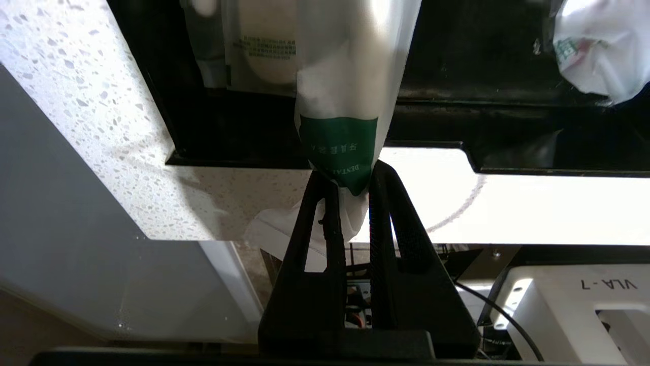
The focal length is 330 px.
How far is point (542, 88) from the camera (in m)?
0.156
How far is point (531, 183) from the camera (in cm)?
22.7
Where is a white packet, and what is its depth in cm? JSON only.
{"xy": [601, 36], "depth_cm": 11.5}
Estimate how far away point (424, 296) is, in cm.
7.9
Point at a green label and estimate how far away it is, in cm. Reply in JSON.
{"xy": [337, 139], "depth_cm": 10.2}
